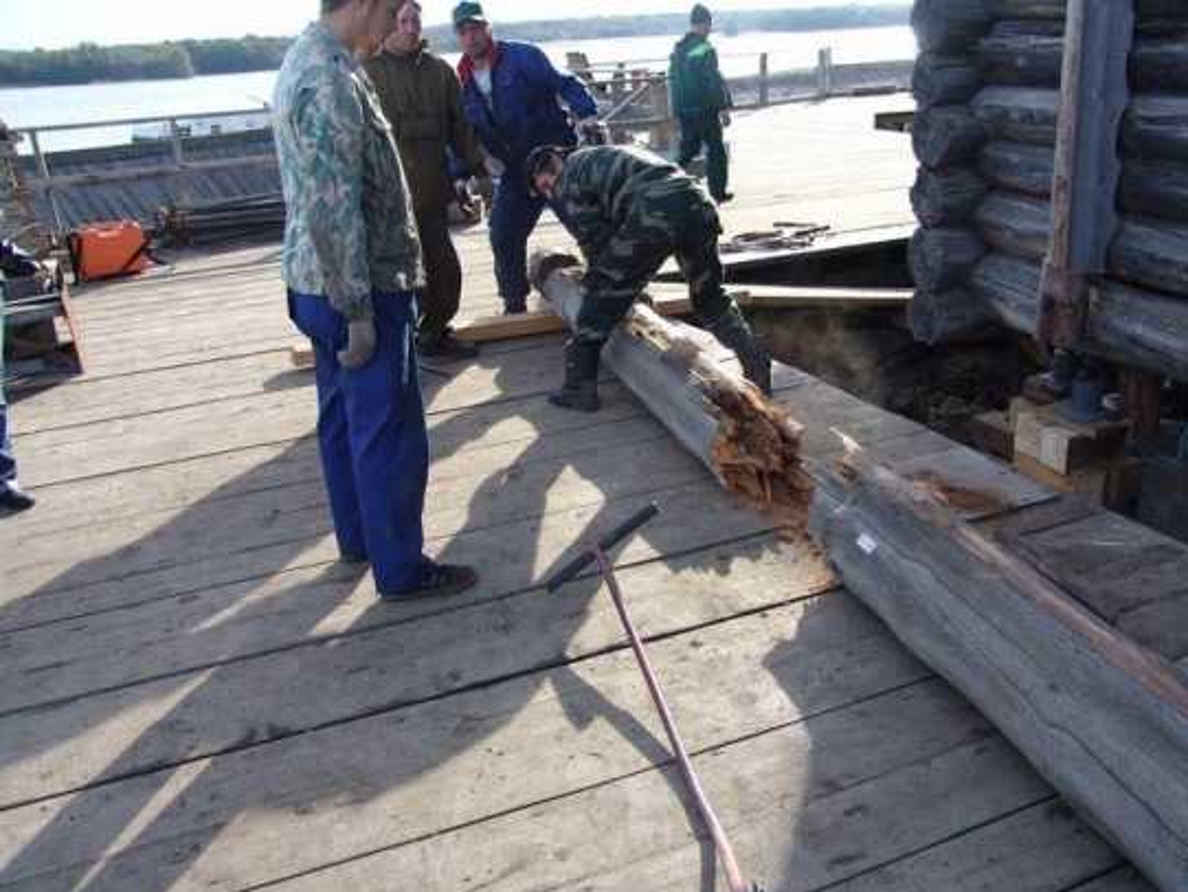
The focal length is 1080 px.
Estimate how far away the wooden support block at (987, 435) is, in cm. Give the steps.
Edges: (1001, 410), (1001, 458)
Physical size ~ 30.0 cm
Size in pixels = 458 - 410 = 48 px
Depth = focal length * physical size / size in pixels = 1080 * 30.0 / 48 = 675.0 cm
